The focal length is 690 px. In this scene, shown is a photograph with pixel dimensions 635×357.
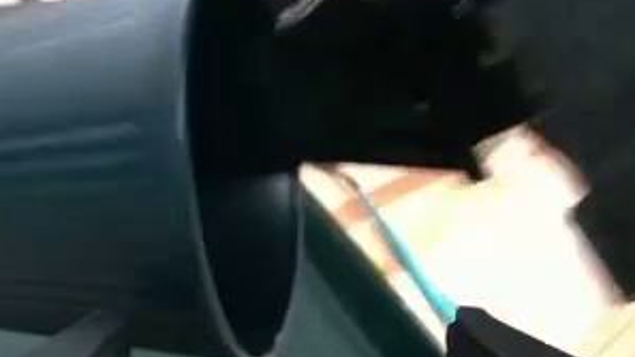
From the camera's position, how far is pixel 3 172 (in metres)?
0.123

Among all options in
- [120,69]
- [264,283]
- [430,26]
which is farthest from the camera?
[264,283]

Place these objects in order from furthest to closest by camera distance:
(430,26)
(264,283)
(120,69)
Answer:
(264,283)
(430,26)
(120,69)

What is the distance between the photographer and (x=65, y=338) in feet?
0.280

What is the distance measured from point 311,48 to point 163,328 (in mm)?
72

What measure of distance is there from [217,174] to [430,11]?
0.217ft

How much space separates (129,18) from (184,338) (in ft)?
0.195

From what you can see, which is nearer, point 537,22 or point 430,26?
point 537,22

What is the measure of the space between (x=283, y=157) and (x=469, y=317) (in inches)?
3.23

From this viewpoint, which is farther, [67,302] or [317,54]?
[317,54]

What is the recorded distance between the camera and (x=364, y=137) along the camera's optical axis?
0.542 feet

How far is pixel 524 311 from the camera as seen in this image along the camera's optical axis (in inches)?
18.21

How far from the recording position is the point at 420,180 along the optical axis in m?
0.530

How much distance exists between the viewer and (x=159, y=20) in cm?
12.0

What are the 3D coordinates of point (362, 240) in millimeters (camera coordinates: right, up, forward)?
(27, -40, 446)

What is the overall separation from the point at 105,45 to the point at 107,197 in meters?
0.027

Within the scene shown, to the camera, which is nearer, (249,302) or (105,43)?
(105,43)

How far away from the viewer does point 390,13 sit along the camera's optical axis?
0.149 metres

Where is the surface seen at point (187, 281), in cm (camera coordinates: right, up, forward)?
(-2.2, -1.8, 11.6)

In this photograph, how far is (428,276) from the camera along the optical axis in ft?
1.463

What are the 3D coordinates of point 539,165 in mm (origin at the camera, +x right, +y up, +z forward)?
(192, 10, 630)

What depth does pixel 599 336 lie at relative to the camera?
47.6cm

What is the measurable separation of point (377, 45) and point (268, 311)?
6.6 cm
